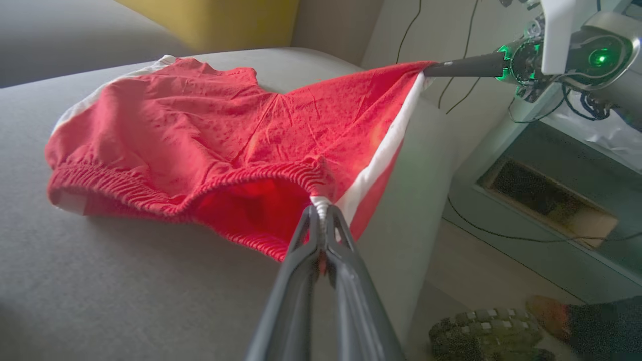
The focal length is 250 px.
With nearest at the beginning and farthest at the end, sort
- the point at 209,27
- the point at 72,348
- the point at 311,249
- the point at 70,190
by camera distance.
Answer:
1. the point at 311,249
2. the point at 72,348
3. the point at 70,190
4. the point at 209,27

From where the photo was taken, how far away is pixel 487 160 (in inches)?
32.82

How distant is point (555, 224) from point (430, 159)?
85.9 centimetres

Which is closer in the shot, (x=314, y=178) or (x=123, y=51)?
(x=314, y=178)

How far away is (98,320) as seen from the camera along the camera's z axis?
13.0 cm

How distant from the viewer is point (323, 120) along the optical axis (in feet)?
0.92

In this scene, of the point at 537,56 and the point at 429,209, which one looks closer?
the point at 537,56

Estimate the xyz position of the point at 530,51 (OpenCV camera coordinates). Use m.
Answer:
(0.207, -0.118, 0.231)

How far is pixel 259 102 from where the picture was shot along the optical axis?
0.30 metres

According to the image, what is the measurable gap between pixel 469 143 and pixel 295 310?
1.01 metres

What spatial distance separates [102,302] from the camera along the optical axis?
0.14 meters

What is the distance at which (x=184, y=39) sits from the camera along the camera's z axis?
62.5cm

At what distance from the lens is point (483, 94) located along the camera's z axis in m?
0.79

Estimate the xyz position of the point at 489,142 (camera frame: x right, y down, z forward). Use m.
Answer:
(0.585, -0.102, 0.831)

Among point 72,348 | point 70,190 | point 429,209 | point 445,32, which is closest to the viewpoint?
point 72,348

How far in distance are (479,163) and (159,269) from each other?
0.97m

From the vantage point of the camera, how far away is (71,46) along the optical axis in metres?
0.43

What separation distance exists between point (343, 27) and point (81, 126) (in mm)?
709

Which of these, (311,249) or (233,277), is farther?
(233,277)

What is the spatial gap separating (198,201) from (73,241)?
9.4 centimetres

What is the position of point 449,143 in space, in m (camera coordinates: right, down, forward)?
(0.254, -0.055, 0.478)

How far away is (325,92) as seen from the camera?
0.995ft

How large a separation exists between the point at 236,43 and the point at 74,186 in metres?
0.60
